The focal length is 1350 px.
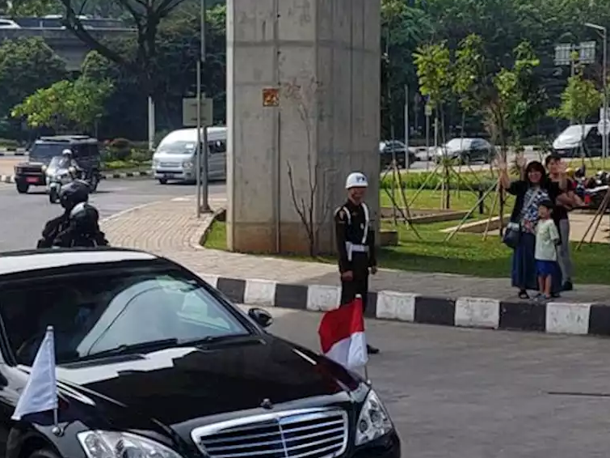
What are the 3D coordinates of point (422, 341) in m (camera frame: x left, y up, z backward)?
(-1.19, -1.13, -13.78)

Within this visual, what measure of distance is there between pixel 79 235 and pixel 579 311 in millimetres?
5273

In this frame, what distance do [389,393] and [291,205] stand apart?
9539 mm

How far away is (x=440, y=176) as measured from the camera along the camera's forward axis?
36140 mm

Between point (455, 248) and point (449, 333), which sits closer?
point (449, 333)

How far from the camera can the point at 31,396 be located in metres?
5.97

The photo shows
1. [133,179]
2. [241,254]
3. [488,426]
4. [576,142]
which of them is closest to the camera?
[488,426]

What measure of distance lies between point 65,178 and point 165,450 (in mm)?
27950

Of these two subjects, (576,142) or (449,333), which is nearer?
(449,333)

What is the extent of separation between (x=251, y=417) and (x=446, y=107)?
40.8 meters

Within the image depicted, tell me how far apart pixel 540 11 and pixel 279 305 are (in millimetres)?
60760

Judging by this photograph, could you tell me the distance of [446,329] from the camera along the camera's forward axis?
48.3 feet

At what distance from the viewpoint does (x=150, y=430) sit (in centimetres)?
579

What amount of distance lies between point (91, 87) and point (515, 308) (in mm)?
50642

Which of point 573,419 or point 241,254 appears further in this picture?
point 241,254

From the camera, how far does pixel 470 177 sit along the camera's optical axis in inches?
1484

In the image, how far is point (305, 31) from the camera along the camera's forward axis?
19499mm

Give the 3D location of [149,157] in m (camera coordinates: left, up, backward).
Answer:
(6.62, 3.05, -57.51)

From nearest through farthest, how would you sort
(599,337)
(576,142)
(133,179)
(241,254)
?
(599,337) < (241,254) < (133,179) < (576,142)

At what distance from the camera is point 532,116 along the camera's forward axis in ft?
88.6

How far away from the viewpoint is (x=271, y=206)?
2009 centimetres

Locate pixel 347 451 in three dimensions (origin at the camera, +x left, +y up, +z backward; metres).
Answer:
(-0.19, -0.99, -6.08)

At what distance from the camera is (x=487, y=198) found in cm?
2971
